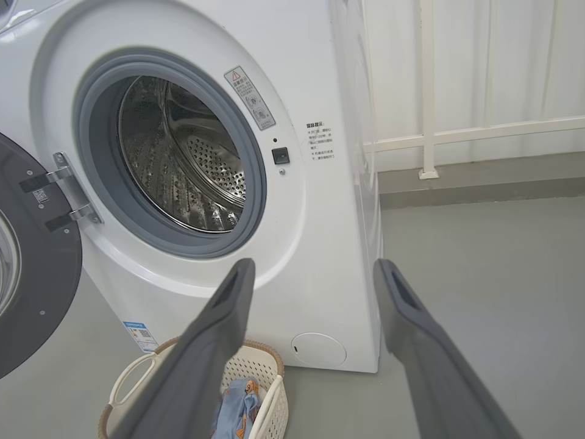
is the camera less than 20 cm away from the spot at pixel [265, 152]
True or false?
False

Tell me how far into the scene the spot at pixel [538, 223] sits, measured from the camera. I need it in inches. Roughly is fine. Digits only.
33

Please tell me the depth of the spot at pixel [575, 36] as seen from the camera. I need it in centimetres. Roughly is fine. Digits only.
73

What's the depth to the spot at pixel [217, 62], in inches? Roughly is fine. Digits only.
14

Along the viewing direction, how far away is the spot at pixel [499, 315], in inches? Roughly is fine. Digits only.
23

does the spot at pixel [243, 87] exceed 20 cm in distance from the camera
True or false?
True

